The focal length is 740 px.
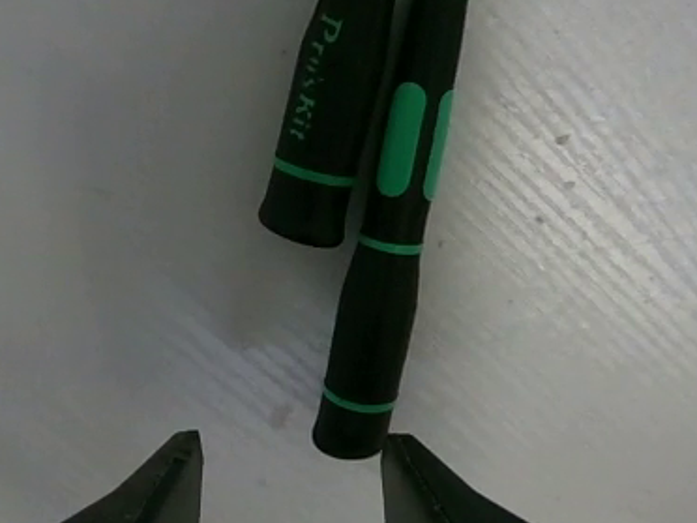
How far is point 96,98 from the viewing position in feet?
0.49

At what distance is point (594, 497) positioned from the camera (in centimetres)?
17.8

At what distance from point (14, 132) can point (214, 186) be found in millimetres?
44

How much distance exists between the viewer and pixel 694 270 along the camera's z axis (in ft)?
0.52

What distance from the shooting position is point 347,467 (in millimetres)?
178

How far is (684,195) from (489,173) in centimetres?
3.9

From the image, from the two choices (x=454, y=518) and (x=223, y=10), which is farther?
(x=223, y=10)

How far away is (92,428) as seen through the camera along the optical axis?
17.7 cm

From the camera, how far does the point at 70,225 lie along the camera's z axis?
15.9 centimetres

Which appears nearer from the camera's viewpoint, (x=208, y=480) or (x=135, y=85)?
(x=135, y=85)

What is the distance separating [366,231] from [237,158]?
0.101 ft

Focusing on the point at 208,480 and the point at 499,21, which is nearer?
the point at 499,21

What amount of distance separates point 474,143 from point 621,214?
34mm

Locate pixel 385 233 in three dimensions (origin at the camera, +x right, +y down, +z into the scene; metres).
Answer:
(0.007, -0.005, 0.146)

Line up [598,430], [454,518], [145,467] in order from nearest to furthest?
[454,518] → [145,467] → [598,430]

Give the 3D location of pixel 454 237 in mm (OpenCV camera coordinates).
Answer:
(22, -5, 158)

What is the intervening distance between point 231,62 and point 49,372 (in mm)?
85

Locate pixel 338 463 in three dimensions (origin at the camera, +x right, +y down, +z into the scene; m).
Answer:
(-0.003, 0.050, 0.177)

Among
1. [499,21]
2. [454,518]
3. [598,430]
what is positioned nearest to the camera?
[454,518]

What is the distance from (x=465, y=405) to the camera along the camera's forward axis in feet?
0.56

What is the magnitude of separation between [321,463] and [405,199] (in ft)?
0.24

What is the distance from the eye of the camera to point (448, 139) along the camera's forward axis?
0.15 meters

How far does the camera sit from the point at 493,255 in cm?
15.9
